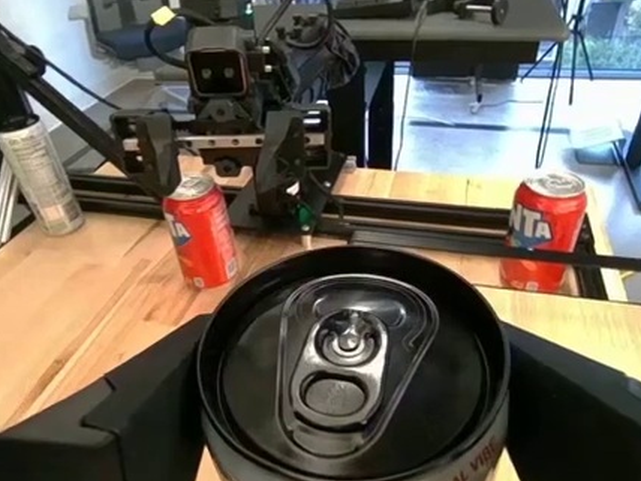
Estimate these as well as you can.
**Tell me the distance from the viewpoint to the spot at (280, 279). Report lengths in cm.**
Depth: 10.6 cm.

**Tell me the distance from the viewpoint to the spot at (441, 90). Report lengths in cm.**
Somewhere near 328.3 cm.

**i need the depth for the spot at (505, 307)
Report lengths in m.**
0.301 m.

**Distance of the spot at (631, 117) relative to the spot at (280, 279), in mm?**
Around 3242 mm, point to point.

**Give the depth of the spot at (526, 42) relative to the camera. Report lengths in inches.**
Estimated at 32.8 in.

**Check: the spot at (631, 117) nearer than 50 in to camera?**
no

